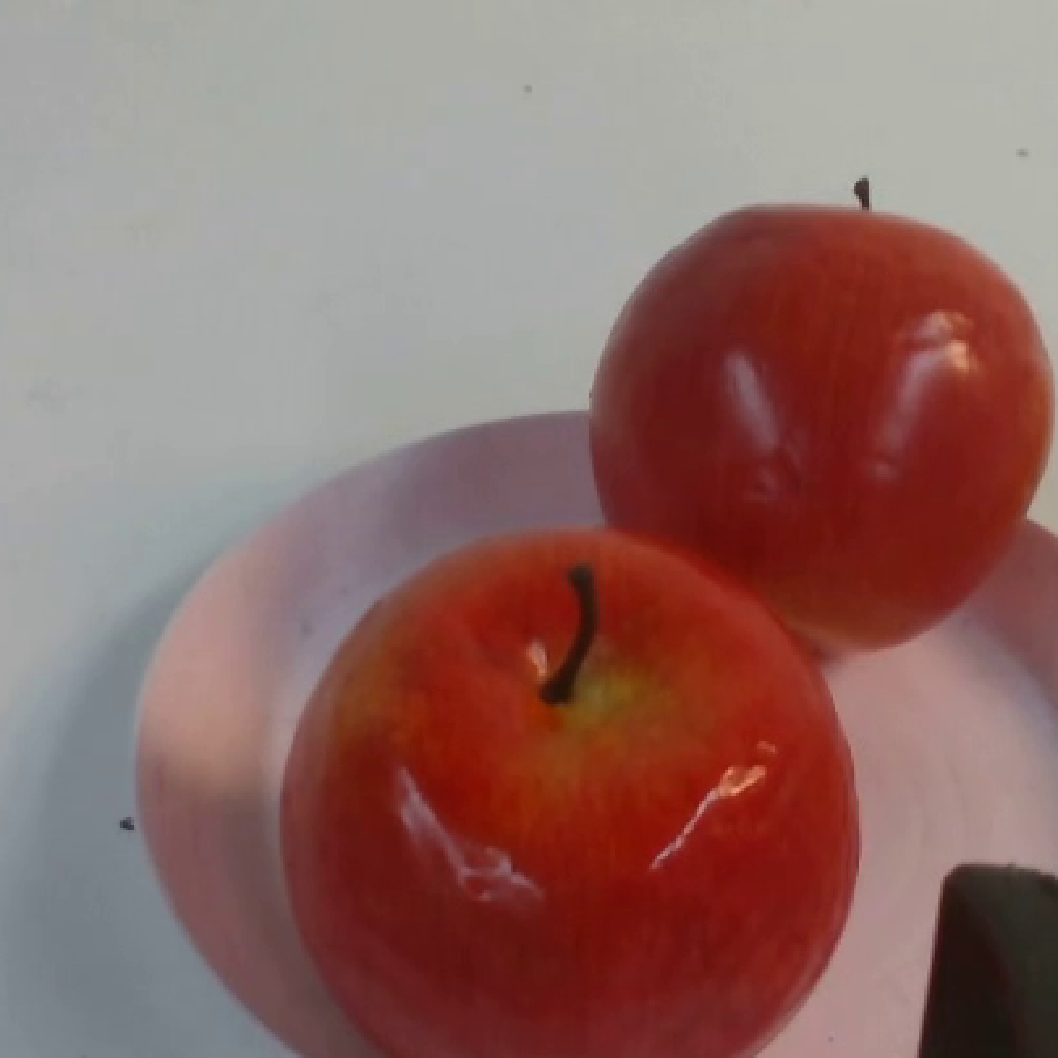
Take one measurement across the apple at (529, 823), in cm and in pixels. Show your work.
Real span ≈ 7.6 cm
Edge pixels: (281, 823), (855, 823)
Span in pixels = 855 - 281 = 574 px
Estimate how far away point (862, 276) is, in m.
0.249
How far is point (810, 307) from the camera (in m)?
0.247
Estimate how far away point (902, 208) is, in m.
0.445
